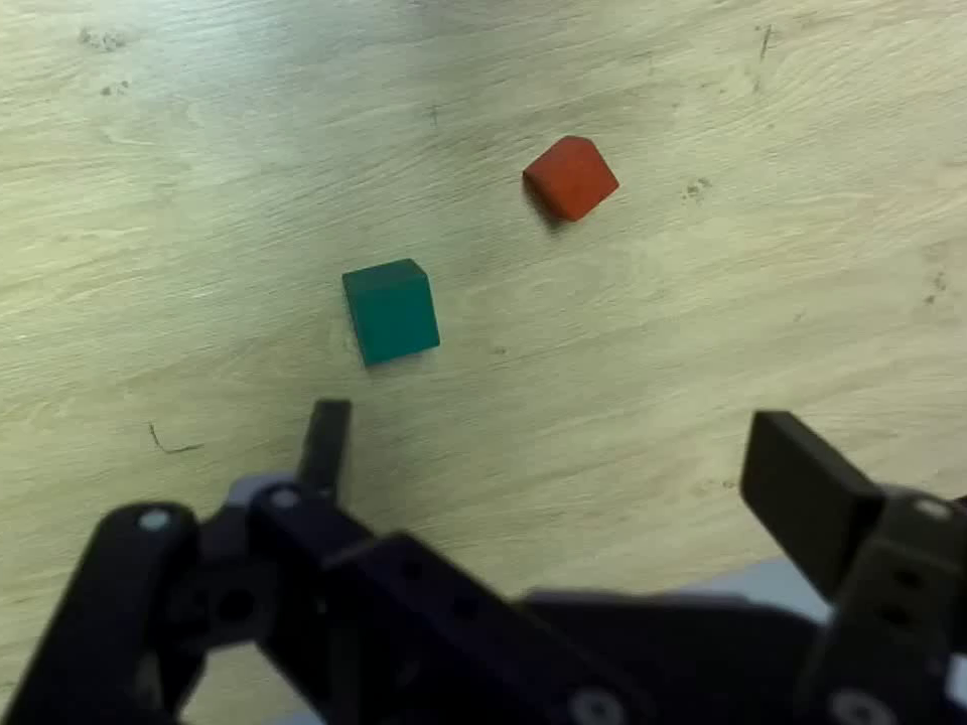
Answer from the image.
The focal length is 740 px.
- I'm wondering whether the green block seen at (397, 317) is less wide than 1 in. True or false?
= false
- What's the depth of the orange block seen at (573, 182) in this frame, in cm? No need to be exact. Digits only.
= 48
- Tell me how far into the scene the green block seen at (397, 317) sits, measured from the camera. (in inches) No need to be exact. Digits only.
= 19
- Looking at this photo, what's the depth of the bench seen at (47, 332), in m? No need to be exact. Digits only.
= 0.48
